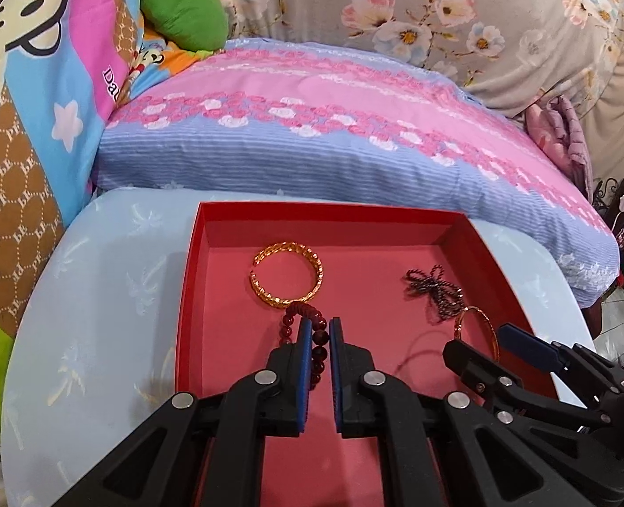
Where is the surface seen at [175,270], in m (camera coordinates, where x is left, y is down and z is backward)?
(0.110, 0.014, -0.200)

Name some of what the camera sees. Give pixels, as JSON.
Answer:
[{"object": "gold chain bracelet", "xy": [286, 279]}]

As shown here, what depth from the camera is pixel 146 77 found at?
35.2 centimetres

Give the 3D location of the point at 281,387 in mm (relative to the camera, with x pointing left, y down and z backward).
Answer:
(9, 40, -74)

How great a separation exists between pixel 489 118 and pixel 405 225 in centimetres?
85.5

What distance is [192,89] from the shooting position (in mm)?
364

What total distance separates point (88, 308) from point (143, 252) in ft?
0.234

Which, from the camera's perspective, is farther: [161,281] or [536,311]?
[536,311]

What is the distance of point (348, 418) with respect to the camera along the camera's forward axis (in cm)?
6.2

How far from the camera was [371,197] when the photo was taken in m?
0.328

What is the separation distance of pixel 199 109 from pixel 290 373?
363mm

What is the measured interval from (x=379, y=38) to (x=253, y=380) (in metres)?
1.099

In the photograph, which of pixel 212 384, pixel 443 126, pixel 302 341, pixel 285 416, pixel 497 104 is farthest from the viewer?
pixel 497 104

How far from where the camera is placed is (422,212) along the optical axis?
0.226 meters

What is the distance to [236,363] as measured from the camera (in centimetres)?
16.2

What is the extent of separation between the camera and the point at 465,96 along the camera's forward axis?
0.813 metres

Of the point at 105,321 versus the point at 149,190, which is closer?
the point at 105,321

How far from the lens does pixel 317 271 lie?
0.215 meters
